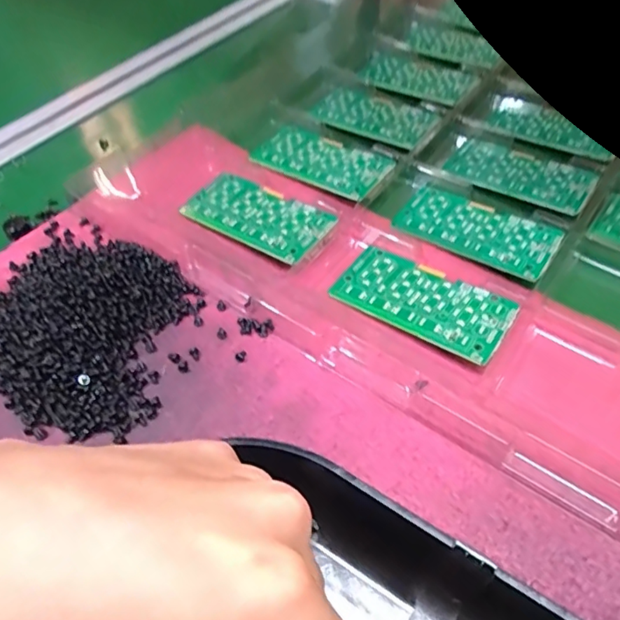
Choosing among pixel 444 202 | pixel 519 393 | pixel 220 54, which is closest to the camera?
pixel 519 393

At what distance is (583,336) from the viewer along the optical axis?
0.290m

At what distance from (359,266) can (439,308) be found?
5.4 centimetres

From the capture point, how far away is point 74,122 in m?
0.438

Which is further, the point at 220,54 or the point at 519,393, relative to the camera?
the point at 220,54

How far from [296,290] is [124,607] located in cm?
20.5

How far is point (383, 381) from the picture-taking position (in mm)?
276

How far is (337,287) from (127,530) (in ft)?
0.653

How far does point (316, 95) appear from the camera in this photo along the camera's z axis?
43.3 cm

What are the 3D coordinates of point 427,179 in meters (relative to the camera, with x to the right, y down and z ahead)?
(0.079, -0.088, 0.367)

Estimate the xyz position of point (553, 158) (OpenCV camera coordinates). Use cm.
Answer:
(17.1, -10.6, 38.1)

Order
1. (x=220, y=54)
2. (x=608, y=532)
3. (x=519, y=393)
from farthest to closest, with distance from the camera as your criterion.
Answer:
(x=220, y=54) > (x=519, y=393) > (x=608, y=532)

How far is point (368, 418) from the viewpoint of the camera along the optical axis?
0.867ft

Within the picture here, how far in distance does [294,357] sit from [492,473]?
11.1 cm

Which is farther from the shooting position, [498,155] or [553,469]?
[498,155]

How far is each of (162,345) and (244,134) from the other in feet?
0.612

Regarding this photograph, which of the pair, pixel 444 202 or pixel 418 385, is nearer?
pixel 418 385

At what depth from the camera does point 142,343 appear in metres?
0.292

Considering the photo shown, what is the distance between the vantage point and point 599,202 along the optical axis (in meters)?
0.357

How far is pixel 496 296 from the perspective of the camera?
29.8 cm

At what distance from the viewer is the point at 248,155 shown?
38.4 cm

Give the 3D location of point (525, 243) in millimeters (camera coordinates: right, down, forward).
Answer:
(129, -40, 324)

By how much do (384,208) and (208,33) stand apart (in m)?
0.304
